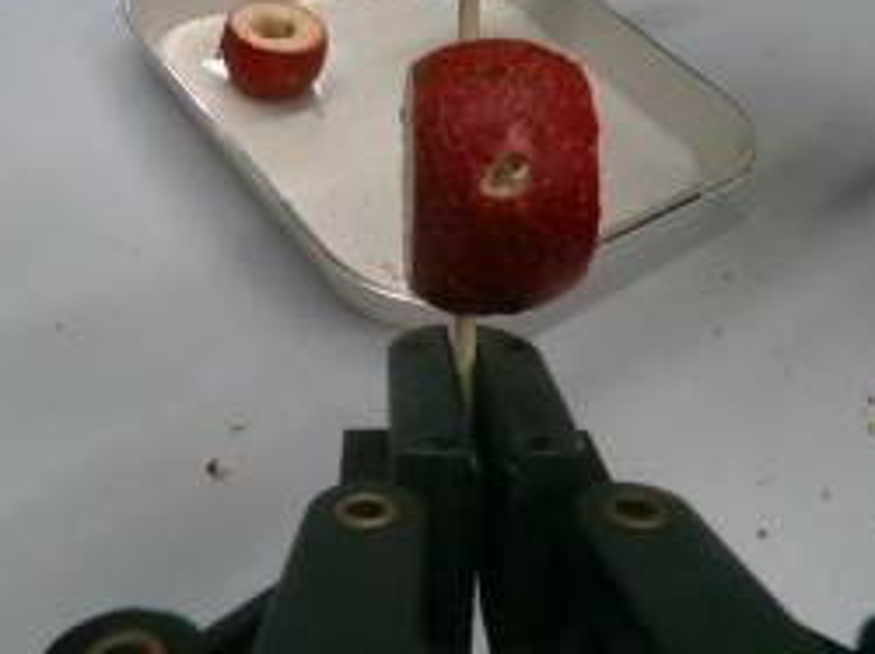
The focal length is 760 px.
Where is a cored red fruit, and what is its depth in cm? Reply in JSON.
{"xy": [498, 103], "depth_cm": 6.8}
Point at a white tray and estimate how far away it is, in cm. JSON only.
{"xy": [313, 148], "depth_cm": 20.9}
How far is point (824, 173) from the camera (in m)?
0.254
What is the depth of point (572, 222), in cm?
7.0
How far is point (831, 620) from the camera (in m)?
0.154
